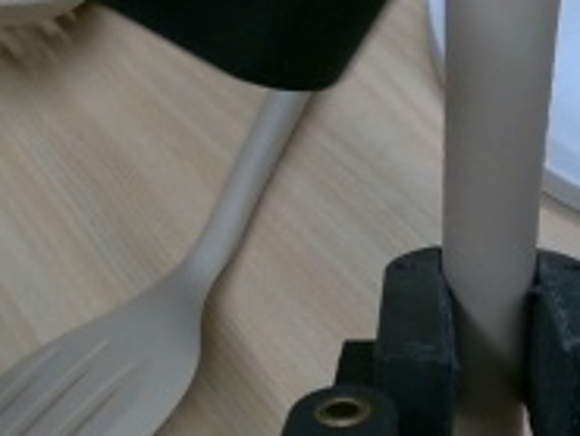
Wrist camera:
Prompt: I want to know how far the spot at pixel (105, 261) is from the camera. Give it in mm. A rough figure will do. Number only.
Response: 244

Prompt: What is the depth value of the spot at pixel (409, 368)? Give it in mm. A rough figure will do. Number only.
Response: 70

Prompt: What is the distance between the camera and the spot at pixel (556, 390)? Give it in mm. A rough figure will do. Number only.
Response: 75

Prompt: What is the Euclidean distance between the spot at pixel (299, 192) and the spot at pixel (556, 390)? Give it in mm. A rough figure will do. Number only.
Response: 173

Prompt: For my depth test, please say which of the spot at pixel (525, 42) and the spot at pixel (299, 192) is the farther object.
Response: spot at pixel (299, 192)

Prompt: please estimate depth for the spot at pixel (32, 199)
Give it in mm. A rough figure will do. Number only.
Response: 262

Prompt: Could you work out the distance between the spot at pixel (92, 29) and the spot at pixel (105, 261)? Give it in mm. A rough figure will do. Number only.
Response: 109

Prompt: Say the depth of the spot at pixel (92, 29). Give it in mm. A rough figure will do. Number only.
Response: 301

